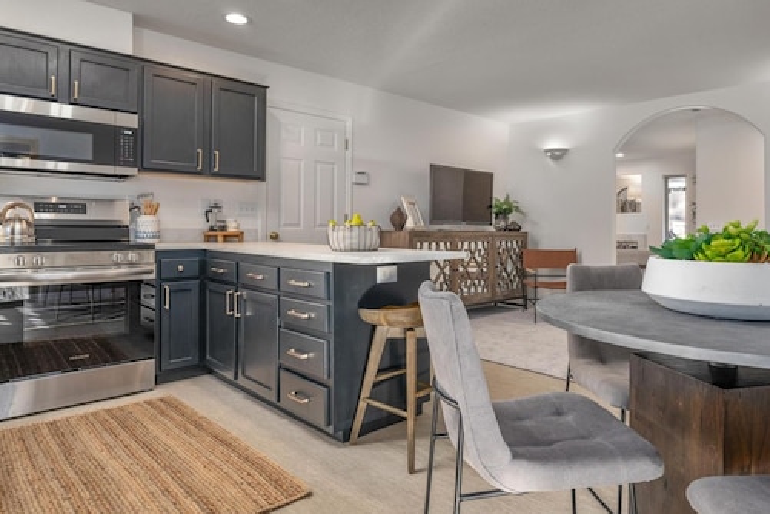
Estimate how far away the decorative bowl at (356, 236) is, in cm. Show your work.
Edge pixels: (327, 238), (379, 238)
True span ≈ 26.7 cm
Span in the image = 379 - 327 = 52 px
Focal length ≈ 540 px
Distance from the camera = focal length * true span / span in the image = 540 * 26.7 / 52 = 277.3 cm
